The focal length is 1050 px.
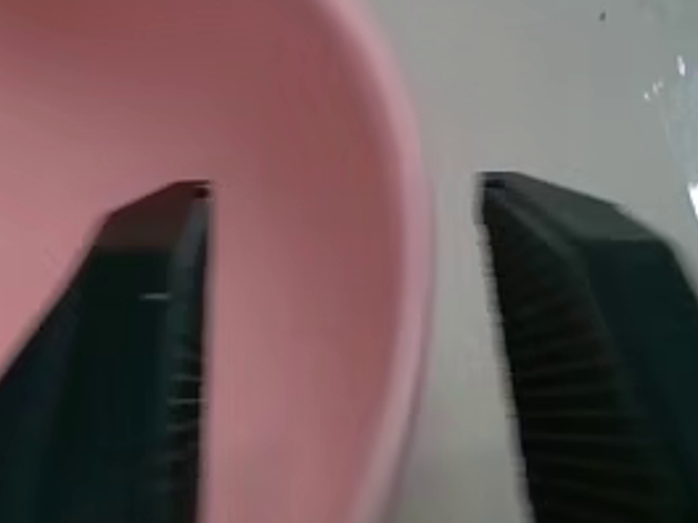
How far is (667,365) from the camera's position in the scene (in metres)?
0.072

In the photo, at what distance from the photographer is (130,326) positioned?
0.237ft

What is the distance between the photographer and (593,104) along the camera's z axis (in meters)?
0.179

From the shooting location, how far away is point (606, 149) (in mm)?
176

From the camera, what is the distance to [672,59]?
17.9cm

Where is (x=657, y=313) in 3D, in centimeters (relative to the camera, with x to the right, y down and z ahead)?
(2.1, 0.3, 7.4)

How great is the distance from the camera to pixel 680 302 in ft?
0.250

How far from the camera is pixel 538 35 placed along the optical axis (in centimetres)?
18.4

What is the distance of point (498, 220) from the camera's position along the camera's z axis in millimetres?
100

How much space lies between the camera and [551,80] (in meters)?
0.181
